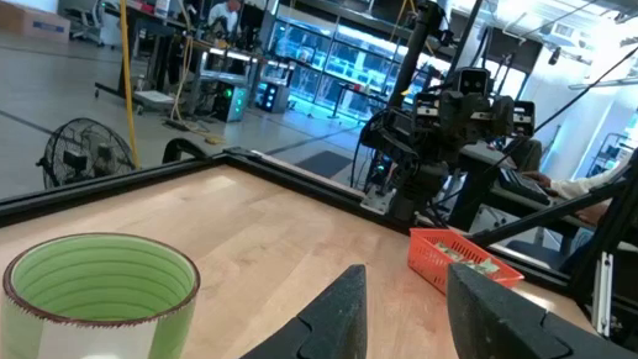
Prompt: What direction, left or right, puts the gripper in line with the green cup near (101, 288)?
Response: From what I can see, left.

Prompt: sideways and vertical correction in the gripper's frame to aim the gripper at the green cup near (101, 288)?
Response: The gripper should go 17.2 cm left and 7.3 cm down.

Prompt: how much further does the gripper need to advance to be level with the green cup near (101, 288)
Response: 11.2 cm forward.

